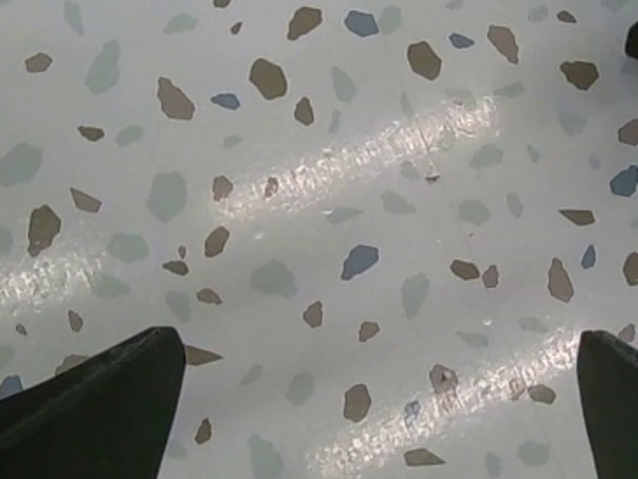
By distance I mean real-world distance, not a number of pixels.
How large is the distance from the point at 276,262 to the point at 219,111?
69mm

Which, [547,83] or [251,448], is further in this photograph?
[547,83]

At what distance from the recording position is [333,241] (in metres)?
0.30

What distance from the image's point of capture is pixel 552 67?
313 millimetres

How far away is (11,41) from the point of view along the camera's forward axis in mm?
295

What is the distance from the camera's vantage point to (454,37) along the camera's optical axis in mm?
310

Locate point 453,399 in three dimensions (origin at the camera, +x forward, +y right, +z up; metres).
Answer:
(0.297, 0.059, -0.070)

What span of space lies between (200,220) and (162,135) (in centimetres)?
3.9

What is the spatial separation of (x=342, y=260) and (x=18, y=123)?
142 millimetres

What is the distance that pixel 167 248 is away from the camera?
0.29 m

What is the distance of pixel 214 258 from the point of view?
0.965ft

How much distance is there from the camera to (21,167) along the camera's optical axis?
0.955 ft

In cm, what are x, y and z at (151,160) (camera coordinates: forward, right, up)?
(29.5, -6.8, 3.3)

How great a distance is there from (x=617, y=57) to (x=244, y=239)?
0.20 metres

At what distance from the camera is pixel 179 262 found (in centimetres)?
29.3

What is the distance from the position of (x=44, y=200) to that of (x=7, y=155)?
0.02 metres

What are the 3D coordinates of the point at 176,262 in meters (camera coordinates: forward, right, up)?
(0.293, -0.058, -0.009)

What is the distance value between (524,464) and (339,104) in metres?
0.18

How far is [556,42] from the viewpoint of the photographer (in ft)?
1.03
